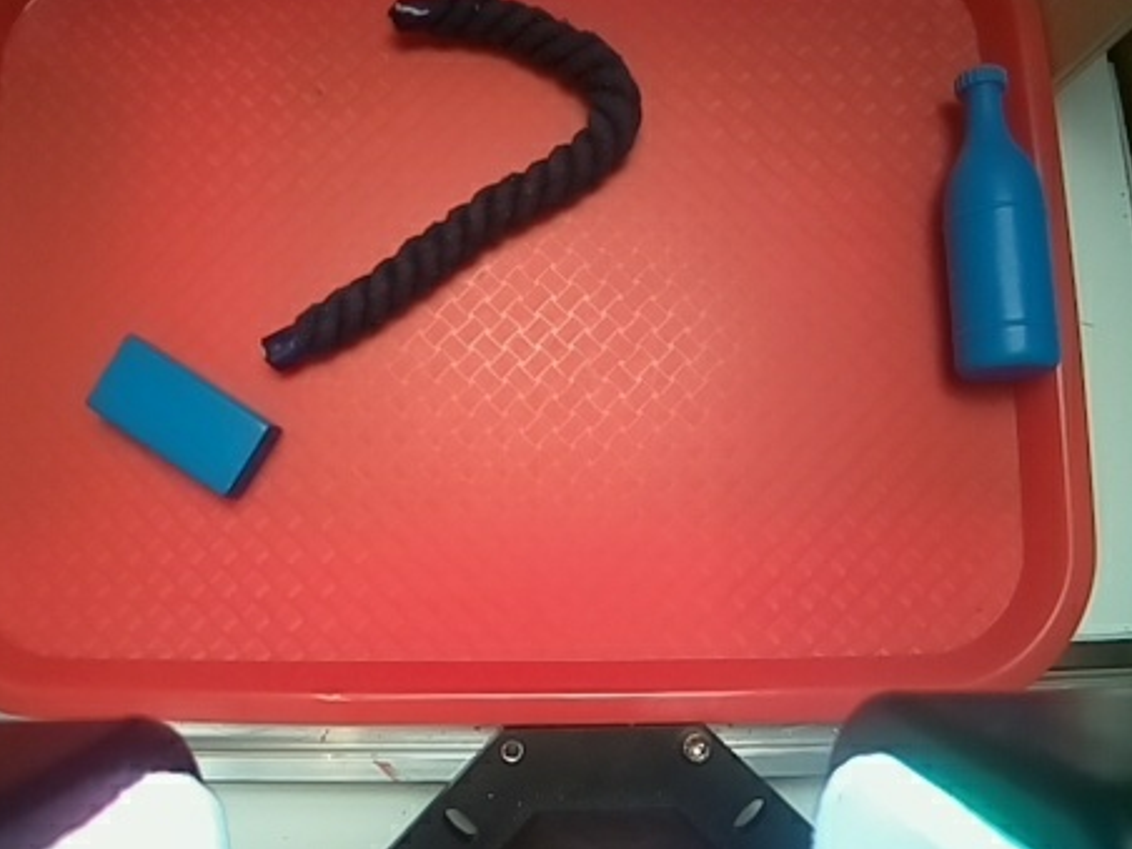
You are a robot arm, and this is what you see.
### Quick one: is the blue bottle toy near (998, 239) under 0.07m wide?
Yes.

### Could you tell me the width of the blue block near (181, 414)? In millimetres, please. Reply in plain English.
The true width of the blue block near (181, 414) is 32mm.

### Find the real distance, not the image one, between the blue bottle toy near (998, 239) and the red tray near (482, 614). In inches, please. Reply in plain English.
The straight-line distance between the blue bottle toy near (998, 239) and the red tray near (482, 614) is 8.9in.

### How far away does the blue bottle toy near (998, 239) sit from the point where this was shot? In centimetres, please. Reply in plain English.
Seen from the camera, the blue bottle toy near (998, 239) lies at a depth of 28.2cm.

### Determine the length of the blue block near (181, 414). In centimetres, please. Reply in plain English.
The overall length of the blue block near (181, 414) works out to 6.5cm.

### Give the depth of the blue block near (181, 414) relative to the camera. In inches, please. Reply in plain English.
Along the camera's viewing axis, the blue block near (181, 414) is 11.6in out.

